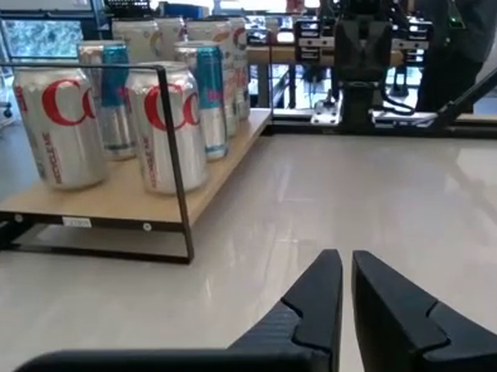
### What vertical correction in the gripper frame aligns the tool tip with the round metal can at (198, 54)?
0.051 m up

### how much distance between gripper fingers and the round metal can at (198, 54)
About 0.399 m

